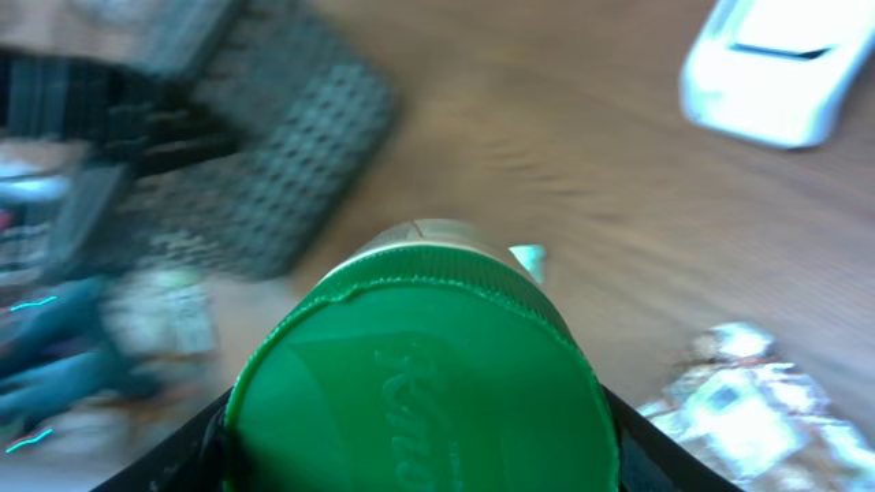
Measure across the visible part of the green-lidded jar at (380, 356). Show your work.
Real span: about 5.6 cm
Edge pixels: (253, 356), (581, 356)
Span in pixels = 581 - 253 = 328 px
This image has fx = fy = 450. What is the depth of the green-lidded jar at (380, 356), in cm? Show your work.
Depth = focal length * real span / span in pixels = 450 * 5.6 / 328 = 7.7 cm
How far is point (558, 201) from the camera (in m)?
0.44
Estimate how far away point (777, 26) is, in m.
0.29
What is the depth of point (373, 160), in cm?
64.6
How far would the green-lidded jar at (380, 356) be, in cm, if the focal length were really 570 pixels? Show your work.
Depth = focal length * real span / span in pixels = 570 * 5.6 / 328 = 9.7 cm
